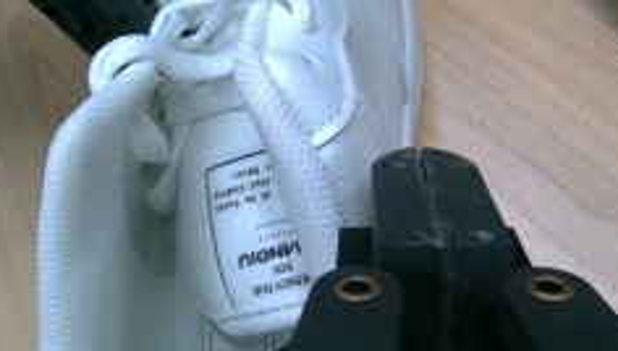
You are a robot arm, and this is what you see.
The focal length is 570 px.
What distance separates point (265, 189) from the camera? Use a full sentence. From the lens, point (265, 189) is about 14 centimeters away.
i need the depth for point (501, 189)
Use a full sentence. The camera is separated from point (501, 189) by 19 centimeters.
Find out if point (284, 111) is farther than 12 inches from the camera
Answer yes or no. no
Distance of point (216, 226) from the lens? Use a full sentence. Relative to the camera, point (216, 226) sits at a depth of 15 centimeters.
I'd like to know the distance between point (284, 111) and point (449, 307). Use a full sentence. The distance separating point (284, 111) and point (449, 307) is roughly 7 centimeters.
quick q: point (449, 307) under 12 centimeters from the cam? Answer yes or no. yes
